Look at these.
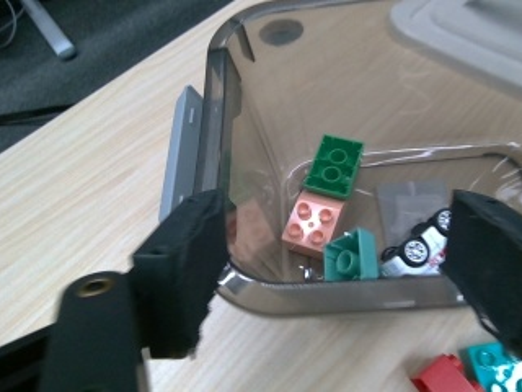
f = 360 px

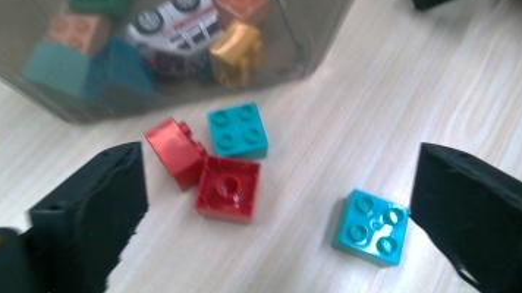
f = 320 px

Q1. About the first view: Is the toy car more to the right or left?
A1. Right.

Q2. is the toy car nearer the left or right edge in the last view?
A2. Left.

